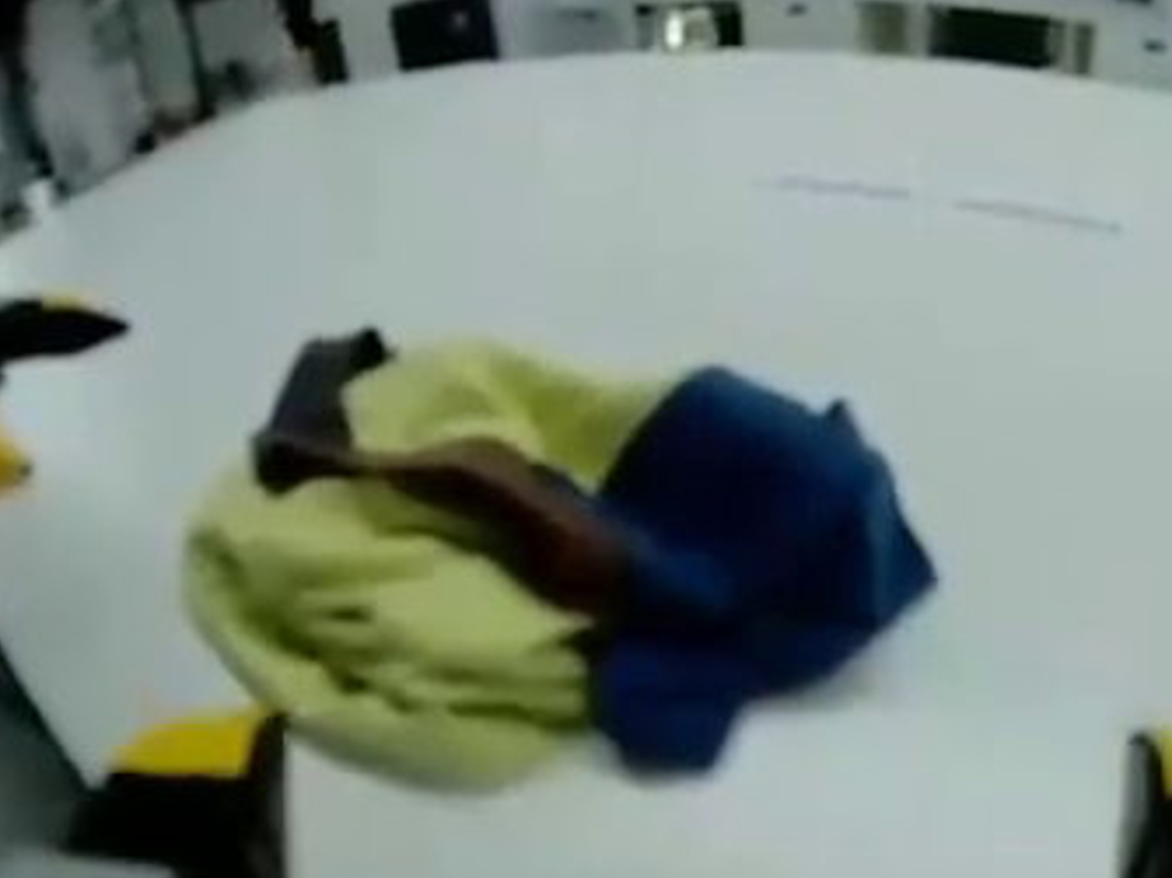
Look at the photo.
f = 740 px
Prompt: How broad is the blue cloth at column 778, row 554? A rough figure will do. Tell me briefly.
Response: Around 10 centimetres, I'd say.

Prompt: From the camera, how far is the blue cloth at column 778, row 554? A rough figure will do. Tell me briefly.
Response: 21 centimetres or so.

